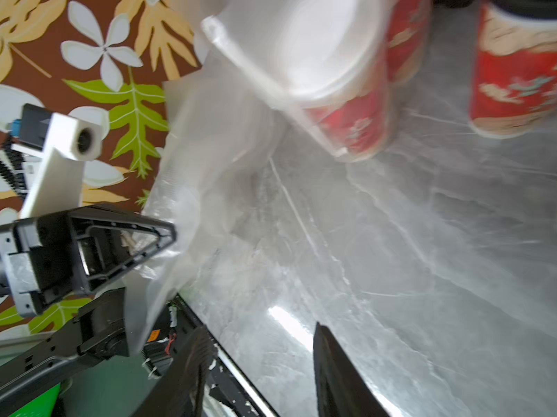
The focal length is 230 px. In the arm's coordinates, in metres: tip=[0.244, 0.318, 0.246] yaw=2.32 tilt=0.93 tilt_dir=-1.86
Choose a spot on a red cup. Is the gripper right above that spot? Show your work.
Red cup: pixel (521, 71)
Where the gripper would land: (365, 305)
Offset right in the image ≈ 0.137 m
Offset up in the image ≈ 0.151 m
Image right, in the arm's axes = (cos(yaw), sin(yaw)) = (cos(2.32), sin(2.32)) = (-0.681, 0.732)
Image up, in the arm's axes = (-sin(yaw), cos(yaw)) = (-0.732, -0.681)
Move = offset right · image right + offset up · image up = 0.137 · (-0.681, 0.732) + 0.151 · (-0.732, -0.681) = (-0.204, -0.003) m
Goal = tip + move = (0.244, 0.318) + (-0.204, -0.003) = (0.040, 0.315) m
Distance to move = √((-0.204)² + (-0.003)²) = 0.204 m
Lined up (within 0.02 m)? 0.204 ≥ 0.02, so no
